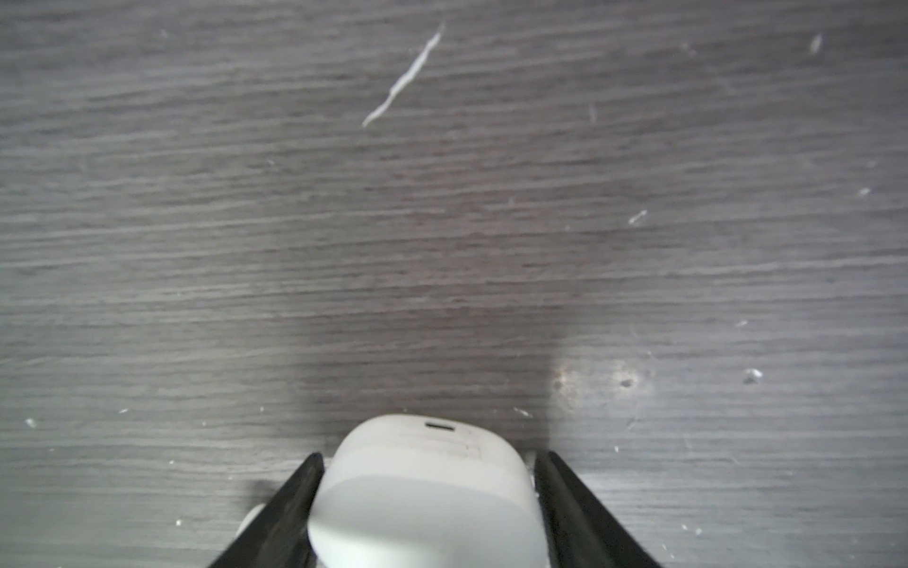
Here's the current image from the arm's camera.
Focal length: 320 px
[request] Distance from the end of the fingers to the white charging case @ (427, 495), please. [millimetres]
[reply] 24 mm
